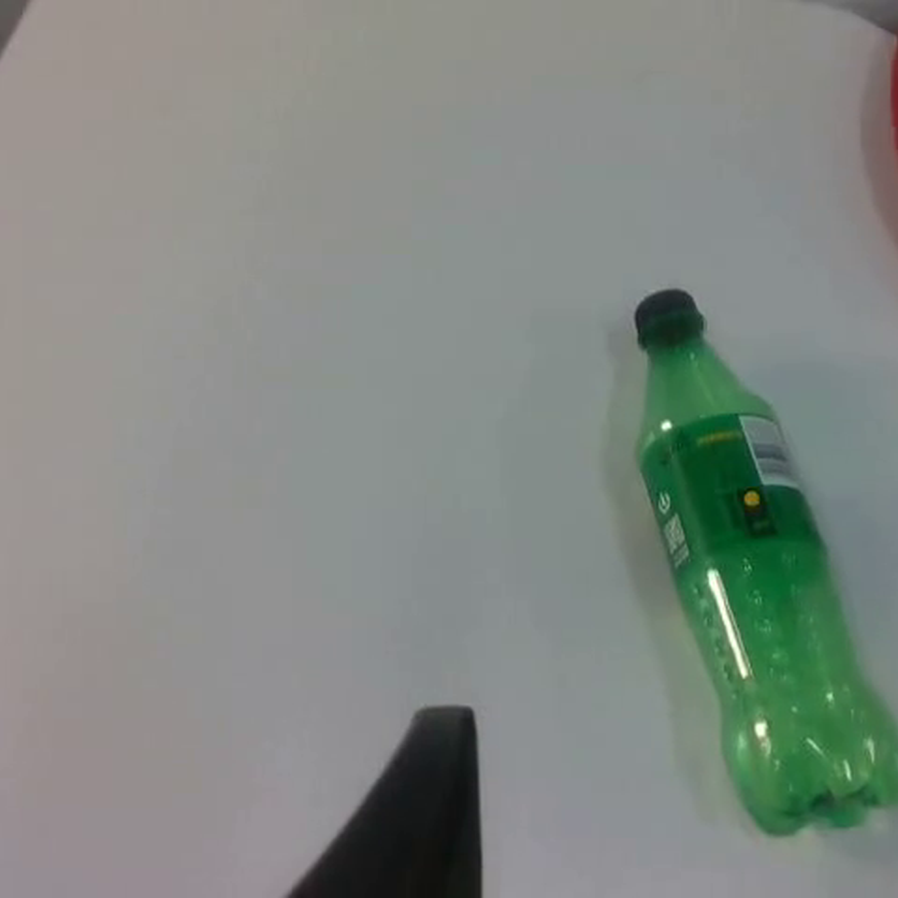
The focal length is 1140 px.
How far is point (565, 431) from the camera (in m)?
0.53
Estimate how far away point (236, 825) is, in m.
0.42
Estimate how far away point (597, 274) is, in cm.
58.3
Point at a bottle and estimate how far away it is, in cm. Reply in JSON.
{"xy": [811, 739], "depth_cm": 40.6}
